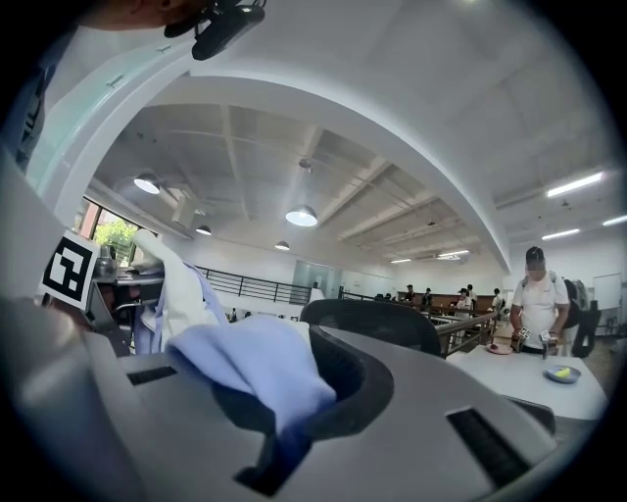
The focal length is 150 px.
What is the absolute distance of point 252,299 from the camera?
5.622 metres

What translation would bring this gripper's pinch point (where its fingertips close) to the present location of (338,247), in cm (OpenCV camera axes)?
(112.2, -31.4, 637.7)

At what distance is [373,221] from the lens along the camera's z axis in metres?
4.778

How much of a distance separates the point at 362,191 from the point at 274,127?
8.259 feet

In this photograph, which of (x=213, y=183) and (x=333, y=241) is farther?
(x=333, y=241)

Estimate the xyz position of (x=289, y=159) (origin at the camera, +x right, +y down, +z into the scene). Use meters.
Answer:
(-0.509, -2.022, 2.852)

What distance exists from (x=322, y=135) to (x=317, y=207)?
257.2 cm

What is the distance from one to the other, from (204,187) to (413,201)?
20.475ft

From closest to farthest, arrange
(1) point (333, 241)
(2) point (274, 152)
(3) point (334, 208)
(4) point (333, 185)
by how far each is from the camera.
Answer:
(2) point (274, 152) < (4) point (333, 185) < (3) point (334, 208) < (1) point (333, 241)

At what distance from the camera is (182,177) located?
3296mm

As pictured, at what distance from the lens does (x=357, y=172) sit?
3036 mm

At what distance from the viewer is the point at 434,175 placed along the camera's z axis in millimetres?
902

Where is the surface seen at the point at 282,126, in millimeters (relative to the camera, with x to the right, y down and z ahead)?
(-535, -2212, 2104)

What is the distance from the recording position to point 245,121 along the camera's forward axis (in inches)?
77.47

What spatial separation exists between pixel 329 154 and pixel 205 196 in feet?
15.034

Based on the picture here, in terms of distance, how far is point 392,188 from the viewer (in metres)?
3.232

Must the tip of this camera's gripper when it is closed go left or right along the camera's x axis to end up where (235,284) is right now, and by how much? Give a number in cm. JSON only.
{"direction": "left", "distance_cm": 309.1}

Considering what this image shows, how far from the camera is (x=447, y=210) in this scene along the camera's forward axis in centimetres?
312.2

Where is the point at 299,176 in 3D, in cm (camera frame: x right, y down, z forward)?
(-32.0, -175.6, 317.1)

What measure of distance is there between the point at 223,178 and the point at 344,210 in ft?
12.393

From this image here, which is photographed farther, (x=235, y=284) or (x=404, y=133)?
(x=235, y=284)

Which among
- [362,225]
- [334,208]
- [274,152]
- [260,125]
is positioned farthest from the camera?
[362,225]

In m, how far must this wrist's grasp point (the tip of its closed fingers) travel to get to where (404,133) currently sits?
1.260

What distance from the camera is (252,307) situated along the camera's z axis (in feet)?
18.102

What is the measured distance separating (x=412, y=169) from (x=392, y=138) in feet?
1.085

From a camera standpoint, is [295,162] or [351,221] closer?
[295,162]

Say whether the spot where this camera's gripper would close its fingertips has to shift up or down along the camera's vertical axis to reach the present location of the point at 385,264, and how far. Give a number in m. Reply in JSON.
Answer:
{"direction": "down", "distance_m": 0.460}
